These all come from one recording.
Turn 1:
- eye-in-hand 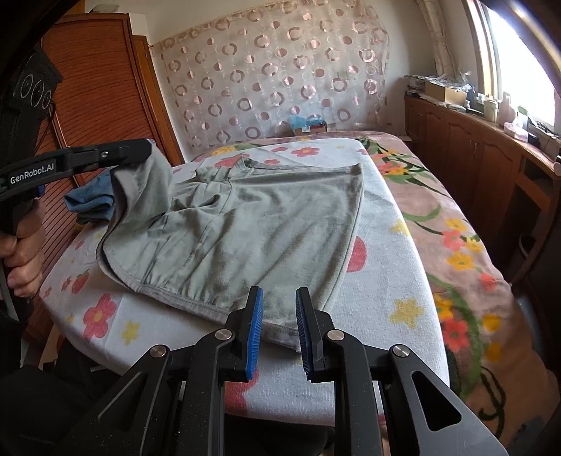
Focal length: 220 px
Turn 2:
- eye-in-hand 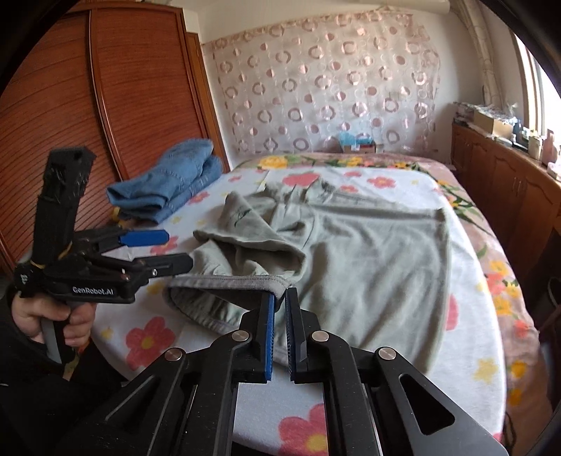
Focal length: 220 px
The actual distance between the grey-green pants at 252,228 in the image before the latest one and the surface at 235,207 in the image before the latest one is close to 2 in.
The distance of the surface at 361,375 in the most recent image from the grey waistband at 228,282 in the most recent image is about 4 in.
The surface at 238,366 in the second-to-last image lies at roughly 3 in from the camera.
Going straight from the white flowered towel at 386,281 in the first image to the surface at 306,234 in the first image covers 3 in.
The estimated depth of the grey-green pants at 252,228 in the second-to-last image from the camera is 9 in.
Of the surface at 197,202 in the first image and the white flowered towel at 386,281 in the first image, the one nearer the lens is the white flowered towel at 386,281 in the first image.
